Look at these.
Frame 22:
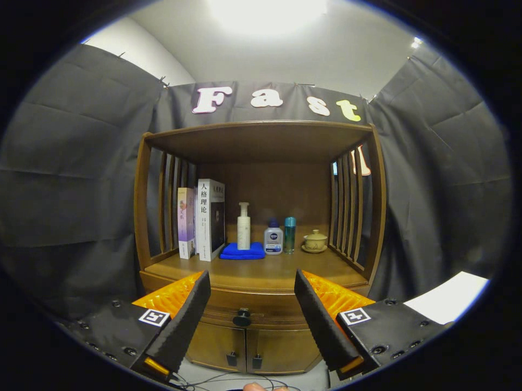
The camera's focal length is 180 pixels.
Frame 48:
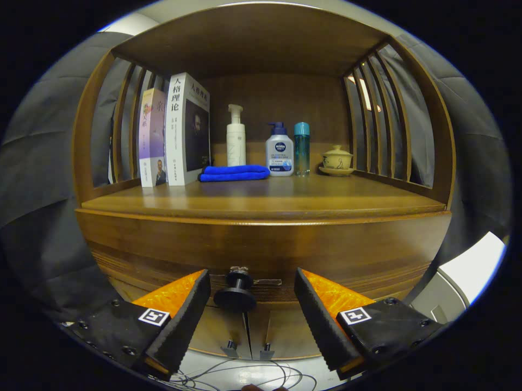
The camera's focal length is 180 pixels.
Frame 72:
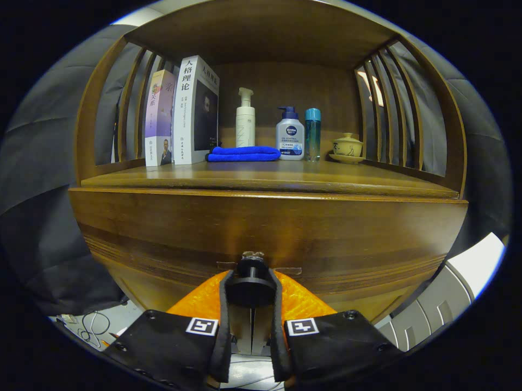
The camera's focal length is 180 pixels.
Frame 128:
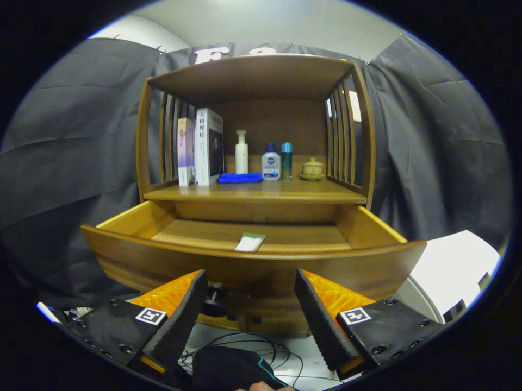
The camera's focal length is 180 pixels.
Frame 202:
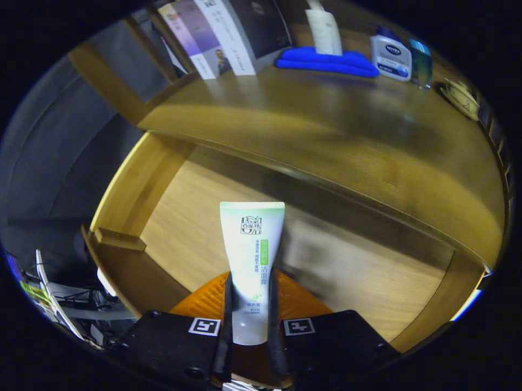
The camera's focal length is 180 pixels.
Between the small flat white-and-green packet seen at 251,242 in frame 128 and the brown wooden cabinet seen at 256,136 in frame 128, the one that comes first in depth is the small flat white-and-green packet.
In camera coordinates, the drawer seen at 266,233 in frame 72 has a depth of 5.5 inches.
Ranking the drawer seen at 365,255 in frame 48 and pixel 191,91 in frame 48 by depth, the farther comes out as pixel 191,91 in frame 48.
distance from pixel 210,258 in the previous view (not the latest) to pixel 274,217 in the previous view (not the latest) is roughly 13.8 inches
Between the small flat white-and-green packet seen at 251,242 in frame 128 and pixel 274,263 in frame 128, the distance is 9.4 inches.
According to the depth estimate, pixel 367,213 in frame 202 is 8.7 inches from the camera.
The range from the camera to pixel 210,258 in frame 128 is 6.2 inches.
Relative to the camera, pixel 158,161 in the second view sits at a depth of 12.2 inches.
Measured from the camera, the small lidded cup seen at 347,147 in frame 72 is 14.1 inches away.
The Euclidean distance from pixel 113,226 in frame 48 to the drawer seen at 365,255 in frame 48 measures 10.5 inches.
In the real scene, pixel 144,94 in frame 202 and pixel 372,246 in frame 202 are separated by 37.1 inches, point to point.
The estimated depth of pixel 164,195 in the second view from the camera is 8.7 inches.
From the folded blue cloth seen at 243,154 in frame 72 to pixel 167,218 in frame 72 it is 8.4 inches.
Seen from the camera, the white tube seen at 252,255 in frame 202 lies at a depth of 4.8 inches.
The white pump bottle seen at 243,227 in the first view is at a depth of 22.6 inches.
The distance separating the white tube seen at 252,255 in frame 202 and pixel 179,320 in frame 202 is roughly 2.9 inches.
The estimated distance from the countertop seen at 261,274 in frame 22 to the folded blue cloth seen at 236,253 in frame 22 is 5.2 inches.
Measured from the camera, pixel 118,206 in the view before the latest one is 30.6 inches away.
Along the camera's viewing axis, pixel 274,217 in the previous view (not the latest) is 19.7 inches out.
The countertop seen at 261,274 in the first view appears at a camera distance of 15.6 inches.
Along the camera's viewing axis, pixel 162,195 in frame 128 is 15.4 inches out.
